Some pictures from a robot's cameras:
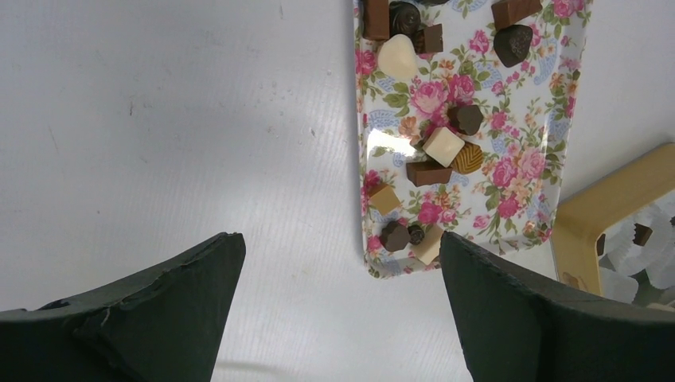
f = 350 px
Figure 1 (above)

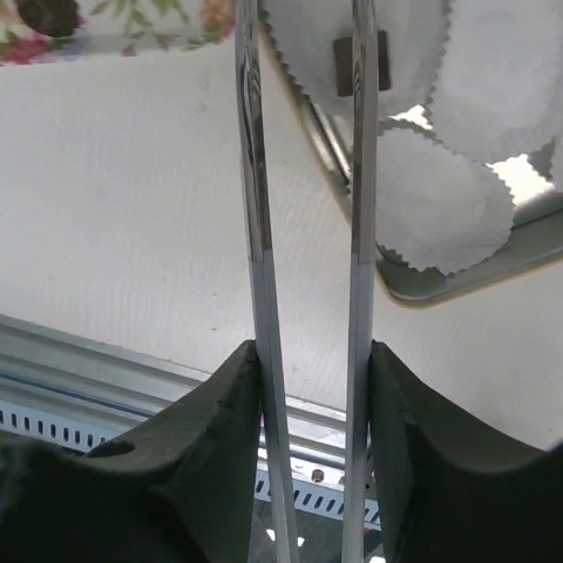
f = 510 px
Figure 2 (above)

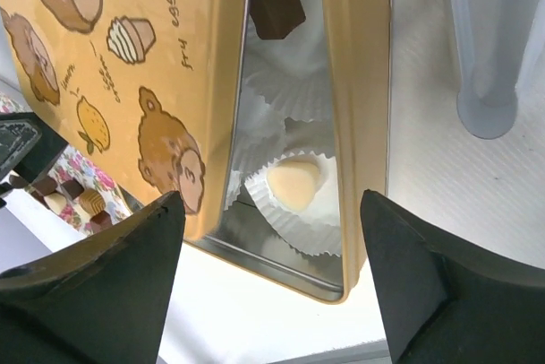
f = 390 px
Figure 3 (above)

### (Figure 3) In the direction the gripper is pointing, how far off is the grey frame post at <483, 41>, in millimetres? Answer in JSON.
{"result_mm": 47}

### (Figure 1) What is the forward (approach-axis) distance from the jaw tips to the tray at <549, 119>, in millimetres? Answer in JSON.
{"result_mm": 191}

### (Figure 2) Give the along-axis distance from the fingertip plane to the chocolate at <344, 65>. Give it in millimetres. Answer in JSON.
{"result_mm": 162}

